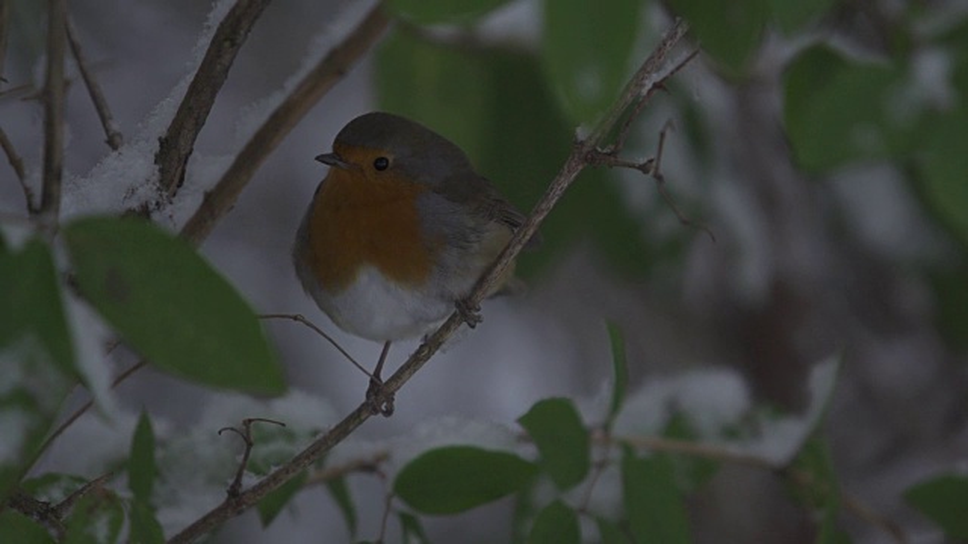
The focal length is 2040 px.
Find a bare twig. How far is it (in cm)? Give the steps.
Pixel: (94, 89)
Opposite edges: (67, 21), (118, 147)
Size in pixels = √((118 - 67)² + (147 - 21)²) = 136 px
Physical size ≈ 4.6 cm
Depth = focal length · physical size / size in pixels = 2040 · 4.6 / 136 = 69.0 cm
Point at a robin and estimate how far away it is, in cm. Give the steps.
Pixel: (398, 233)
Opposite edges: (377, 408), (419, 124)
Size in pixels = √((419 - 377)² + (408 - 124)²) = 287 px
Physical size ≈ 12.0 cm
Depth = focal length · physical size / size in pixels = 2040 · 12.0 / 287 = 85.3 cm
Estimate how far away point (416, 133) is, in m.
0.85
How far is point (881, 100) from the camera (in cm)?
73.0
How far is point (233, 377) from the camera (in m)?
0.52
